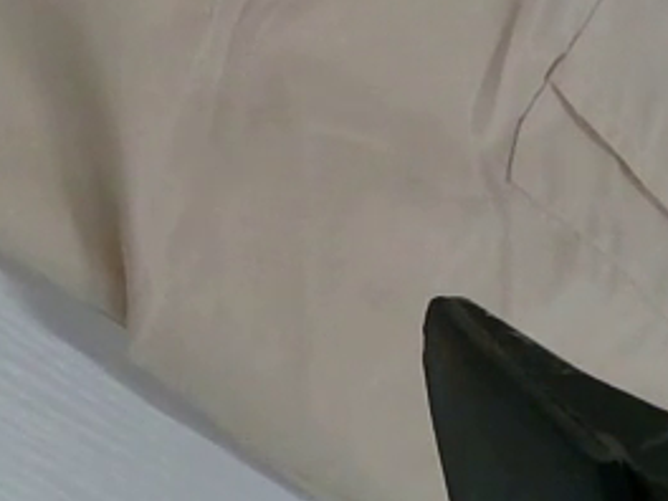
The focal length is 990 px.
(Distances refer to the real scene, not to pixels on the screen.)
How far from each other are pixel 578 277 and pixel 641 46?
90 mm

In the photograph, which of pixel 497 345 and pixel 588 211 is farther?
pixel 588 211

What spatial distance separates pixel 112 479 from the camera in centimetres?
27.8

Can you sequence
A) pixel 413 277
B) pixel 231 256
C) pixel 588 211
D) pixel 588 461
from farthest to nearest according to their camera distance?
pixel 588 211 > pixel 413 277 > pixel 231 256 > pixel 588 461

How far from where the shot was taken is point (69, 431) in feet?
0.874

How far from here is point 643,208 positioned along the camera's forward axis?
390mm

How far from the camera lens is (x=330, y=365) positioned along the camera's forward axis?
12.40 inches

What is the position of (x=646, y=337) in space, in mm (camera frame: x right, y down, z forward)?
(123, 34, 410)

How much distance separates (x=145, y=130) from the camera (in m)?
0.262

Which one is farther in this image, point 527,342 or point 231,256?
point 231,256

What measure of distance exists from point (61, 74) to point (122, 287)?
0.059 meters

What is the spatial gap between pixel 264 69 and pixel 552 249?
14.0 centimetres

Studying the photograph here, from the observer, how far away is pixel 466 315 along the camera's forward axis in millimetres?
138

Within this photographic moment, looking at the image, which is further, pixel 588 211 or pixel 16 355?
pixel 588 211

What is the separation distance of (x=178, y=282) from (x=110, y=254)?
2.4 cm

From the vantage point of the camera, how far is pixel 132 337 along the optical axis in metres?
0.265

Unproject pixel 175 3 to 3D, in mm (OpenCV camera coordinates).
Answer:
(-43, -67, 262)

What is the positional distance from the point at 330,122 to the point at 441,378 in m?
0.166

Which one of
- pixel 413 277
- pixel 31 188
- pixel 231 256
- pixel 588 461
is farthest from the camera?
pixel 413 277

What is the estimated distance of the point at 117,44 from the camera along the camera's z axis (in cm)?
25.4

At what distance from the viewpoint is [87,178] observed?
254 millimetres

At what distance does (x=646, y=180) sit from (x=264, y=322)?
0.170m

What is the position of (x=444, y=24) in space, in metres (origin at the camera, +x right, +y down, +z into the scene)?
(0.035, -0.073, 0.321)
